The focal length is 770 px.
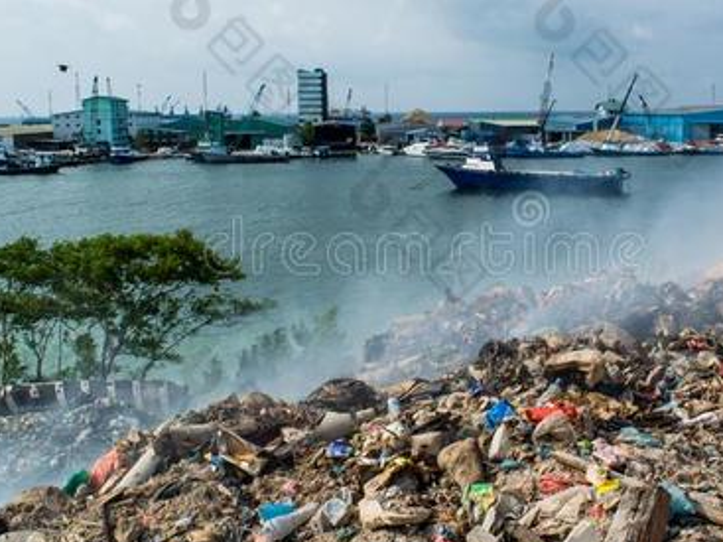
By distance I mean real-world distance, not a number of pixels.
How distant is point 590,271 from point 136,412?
14752 millimetres

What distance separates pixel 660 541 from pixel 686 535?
0.22 m

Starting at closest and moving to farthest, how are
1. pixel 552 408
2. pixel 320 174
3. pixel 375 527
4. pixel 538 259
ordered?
pixel 375 527 < pixel 552 408 < pixel 538 259 < pixel 320 174

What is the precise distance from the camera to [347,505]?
4.80m

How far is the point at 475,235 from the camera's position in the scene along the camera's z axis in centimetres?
3127

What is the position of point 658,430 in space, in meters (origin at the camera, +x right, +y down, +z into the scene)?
(2.24, 1.20, 5.67)

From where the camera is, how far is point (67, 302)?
1259 centimetres

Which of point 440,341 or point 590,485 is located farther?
point 440,341

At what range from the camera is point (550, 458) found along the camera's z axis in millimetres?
5045

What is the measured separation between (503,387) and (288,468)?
2231 millimetres

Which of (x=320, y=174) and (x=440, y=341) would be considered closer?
(x=440, y=341)

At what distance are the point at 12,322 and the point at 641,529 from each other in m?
11.4

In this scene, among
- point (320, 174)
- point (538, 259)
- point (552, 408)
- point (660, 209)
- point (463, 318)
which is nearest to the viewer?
point (552, 408)

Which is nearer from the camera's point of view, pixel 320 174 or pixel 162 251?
pixel 162 251

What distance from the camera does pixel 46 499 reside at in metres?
5.81

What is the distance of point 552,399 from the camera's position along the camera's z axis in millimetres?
6210

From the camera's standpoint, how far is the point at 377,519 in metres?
4.50

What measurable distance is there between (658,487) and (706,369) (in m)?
3.41

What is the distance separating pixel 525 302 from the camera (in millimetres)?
12104

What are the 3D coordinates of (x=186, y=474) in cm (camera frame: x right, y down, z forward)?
(-122, 143, 566)

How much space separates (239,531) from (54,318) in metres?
9.03

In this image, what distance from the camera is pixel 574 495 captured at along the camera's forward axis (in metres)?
4.34

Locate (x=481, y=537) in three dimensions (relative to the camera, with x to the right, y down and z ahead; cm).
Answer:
(65, 142, 414)
